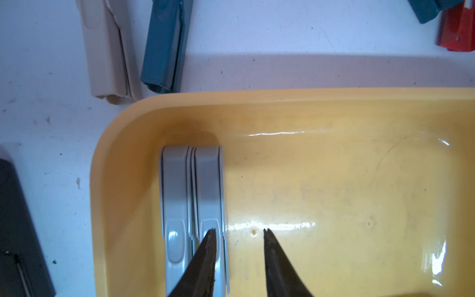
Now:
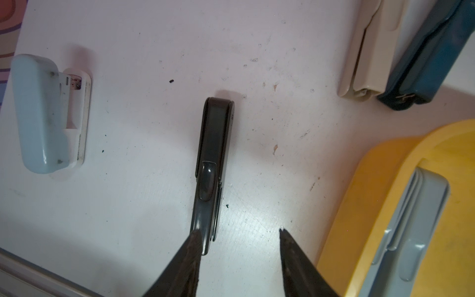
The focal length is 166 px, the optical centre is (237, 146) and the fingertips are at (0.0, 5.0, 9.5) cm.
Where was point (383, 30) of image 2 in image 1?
[85, 29]
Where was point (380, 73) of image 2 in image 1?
[101, 75]
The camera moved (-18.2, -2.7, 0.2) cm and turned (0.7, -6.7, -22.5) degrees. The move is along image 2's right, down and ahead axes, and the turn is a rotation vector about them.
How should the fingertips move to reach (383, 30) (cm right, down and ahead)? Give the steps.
In image 1: (85, 29)
Lens distortion: small
Without the rotation = (85, 29) rotated by (-0.7, 6.7, 22.5) degrees = (167, -1)
Shift in x = 167 - 383 = -216 px
Pixels from centre = 167 - 237 = -70 px
Depth = (focal length * move right - pixels from centre * move ahead) / shift = (166 * (-18.2) - (-70) * 0.2) / (-216) = (-3021.2 - (-14)) / (-216) = -3007.2 / (-216) = 13.9 cm
Right of the camera ≈ 12.3 cm
Down from the camera ≈ -9.1 cm
From the fingertips = (right, down, depth) - fingertips = (12.3, -9.1, 13.9) - (0.0, 5.0, 9.5) = (12.3, -14.1, 4.4) cm
Between the fingers? no
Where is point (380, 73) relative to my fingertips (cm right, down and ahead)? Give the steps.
In image 1: (101, 75)
Lens distortion: small
Without the rotation = (101, 75) rotated by (-0.7, 6.7, 22.5) degrees = (164, 43)
Shift in x = 164 - 380 = -216 px
Pixels from centre = 164 - 237 = -73 px
Depth = (focal length * move right - pixels from centre * move ahead) / shift = (166 * (-18.2) - (-73) * 0.2) / (-216) = (-3021.2 - (-14.6)) / (-216) = -3006.6 / (-216) = 13.9 cm
Right of the camera ≈ 12.0 cm
Down from the camera ≈ -5.7 cm
From the fingertips = (right, down, depth) - fingertips = (12.0, -5.7, 13.9) - (0.0, 5.0, 9.5) = (12.0, -10.7, 4.4) cm
Between the fingers? no
